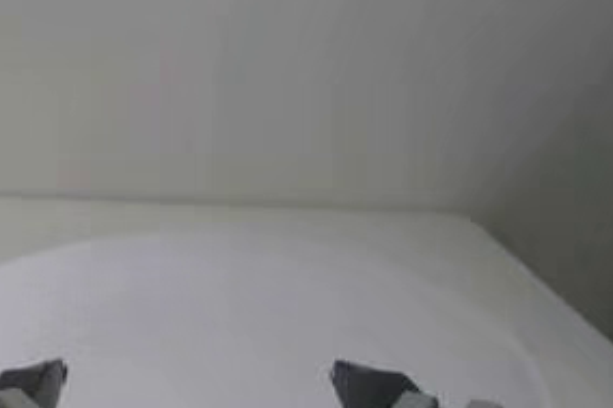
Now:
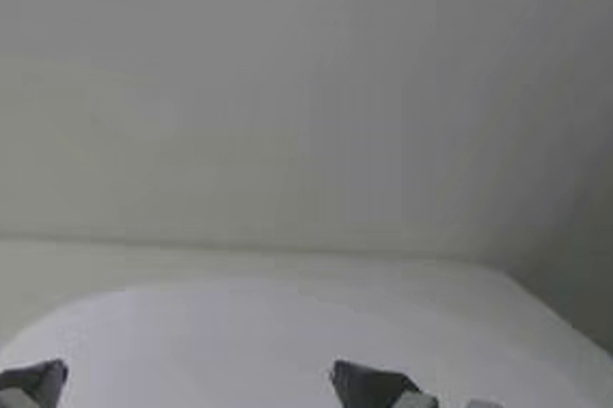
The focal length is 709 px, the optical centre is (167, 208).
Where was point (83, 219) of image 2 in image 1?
[45, 172]
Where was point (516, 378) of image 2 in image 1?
[459, 331]
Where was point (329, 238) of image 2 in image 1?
[296, 189]
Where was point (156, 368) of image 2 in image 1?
[96, 323]
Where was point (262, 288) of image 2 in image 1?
[213, 241]
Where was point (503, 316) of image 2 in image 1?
[466, 266]
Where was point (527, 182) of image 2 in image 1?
[500, 129]
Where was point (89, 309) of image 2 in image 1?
[30, 265]
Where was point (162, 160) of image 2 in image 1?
[124, 111]
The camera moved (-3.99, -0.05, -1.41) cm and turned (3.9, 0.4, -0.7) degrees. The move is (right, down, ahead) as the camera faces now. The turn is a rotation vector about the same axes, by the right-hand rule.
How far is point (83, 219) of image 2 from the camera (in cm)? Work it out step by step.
Match in image 1: (45, 172)
Lens distortion: small
With the camera's turn undone = (45, 172) rotated by (-3.9, -0.4, 0.7) degrees = (40, 219)
Disparity in x = 40 - 83 = -43 px
Pixels from centre = 40 - 167 = -127 px
Depth = (focal length × move right - pixels from centre × move ahead) / disparity = (709 × (-3.99) - (-127) × (-1.41)) / (-43) = (-2828.91 - 179.07) / (-43) = -3007.98 / (-43) = 70.0 cm
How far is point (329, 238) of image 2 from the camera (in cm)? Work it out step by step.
Match in image 1: (296, 189)
Lens distortion: small
With the camera's turn undone = (296, 189) rotated by (-3.9, -0.4, 0.7) degrees = (291, 239)
Disparity in x = 291 - 329 = -38 px
Pixels from centre = 291 - 167 = 124 px
Depth = (focal length × move right - pixels from centre × move ahead) / disparity = (709 × (-3.99) - 124 × (-1.41)) / (-38) = (-2828.91 - (-174.84)) / (-38) = -2654.07 / (-38) = 69.8 cm
